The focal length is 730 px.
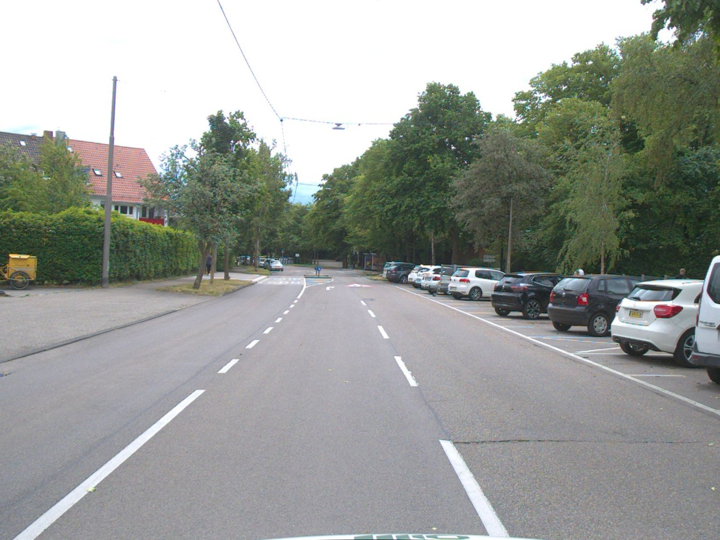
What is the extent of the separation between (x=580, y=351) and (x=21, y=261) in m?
21.7

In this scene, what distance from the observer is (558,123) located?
5204 centimetres

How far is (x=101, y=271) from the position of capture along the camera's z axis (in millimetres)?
30494

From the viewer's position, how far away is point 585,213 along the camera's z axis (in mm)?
26902

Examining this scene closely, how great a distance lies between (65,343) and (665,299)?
10.7 m

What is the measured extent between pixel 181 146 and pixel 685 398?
2632 cm

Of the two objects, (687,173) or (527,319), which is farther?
(687,173)

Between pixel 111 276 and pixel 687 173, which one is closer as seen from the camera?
pixel 111 276

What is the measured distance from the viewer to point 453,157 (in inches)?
2121

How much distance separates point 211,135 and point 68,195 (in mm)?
8562

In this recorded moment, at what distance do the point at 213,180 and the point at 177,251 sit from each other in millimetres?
17402

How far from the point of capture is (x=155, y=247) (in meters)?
40.5

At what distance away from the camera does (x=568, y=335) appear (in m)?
17.2

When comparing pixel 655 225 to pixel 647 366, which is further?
pixel 655 225

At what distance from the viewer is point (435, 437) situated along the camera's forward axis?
6.62m

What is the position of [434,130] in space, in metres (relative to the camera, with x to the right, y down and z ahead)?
(6.33, -11.22, 61.01)

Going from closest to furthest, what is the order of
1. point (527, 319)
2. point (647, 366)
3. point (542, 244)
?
1. point (647, 366)
2. point (527, 319)
3. point (542, 244)

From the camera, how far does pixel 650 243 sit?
144ft

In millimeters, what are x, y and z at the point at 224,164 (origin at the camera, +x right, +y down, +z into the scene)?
(-6117, -4548, 32910)

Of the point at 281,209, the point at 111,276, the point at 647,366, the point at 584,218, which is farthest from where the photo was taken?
the point at 281,209

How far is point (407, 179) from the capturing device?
54217 mm

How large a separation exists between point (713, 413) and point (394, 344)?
23.4 ft

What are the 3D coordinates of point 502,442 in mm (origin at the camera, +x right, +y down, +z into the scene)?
(1298, 1492, 6589)
